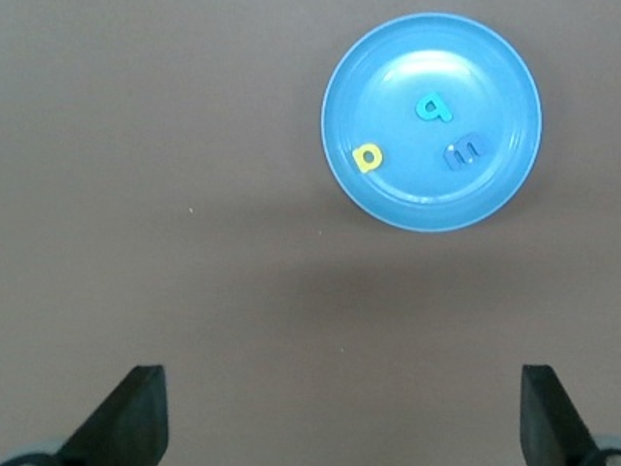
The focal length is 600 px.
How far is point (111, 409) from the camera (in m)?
0.125
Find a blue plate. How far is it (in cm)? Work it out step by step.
Pixel: (432, 121)
Edges: (353, 200), (508, 45)
Apparent size = √((508 − 353)² + (200 − 45)²) = 219 px
Physical size ≈ 19.7 cm
Distance from the camera = focal length × physical size / apparent size = 600 × 19.7 / 219 = 54.0 cm
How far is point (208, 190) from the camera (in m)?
0.575
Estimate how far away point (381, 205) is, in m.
0.560
